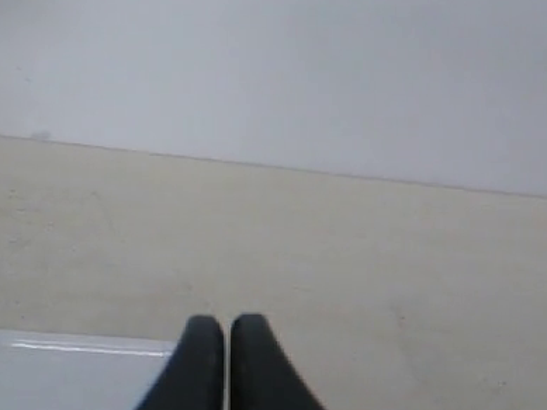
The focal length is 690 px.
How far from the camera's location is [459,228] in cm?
62.9

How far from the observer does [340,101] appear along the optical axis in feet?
2.148

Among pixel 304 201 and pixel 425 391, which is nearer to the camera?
pixel 425 391

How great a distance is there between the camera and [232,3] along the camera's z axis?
610 mm

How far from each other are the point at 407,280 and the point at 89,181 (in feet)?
0.967

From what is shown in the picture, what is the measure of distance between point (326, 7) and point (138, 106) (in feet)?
0.666

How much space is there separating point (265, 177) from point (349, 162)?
8.6 centimetres

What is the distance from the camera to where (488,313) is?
0.524 m

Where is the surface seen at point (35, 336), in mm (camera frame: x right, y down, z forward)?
(-150, 83, 437)

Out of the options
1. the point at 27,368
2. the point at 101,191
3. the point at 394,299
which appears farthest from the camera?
the point at 101,191

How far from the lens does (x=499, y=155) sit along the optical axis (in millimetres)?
676

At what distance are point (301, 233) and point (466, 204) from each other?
18.0 cm

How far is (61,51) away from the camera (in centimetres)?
64.1

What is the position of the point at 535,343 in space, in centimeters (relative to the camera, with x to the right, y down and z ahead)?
(18.1, 9.6, 50.0)

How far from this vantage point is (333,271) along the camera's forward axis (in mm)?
548

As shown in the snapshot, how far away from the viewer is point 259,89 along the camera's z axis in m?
0.652

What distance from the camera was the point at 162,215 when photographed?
0.592m

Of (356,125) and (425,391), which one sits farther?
(356,125)

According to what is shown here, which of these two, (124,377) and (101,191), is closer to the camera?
(124,377)

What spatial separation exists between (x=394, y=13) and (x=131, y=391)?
390 mm

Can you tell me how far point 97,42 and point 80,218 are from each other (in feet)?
0.573

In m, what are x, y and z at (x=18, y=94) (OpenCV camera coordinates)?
(-0.249, -0.108, 0.666)

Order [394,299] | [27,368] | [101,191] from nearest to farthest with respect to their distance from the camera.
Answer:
[27,368] → [394,299] → [101,191]
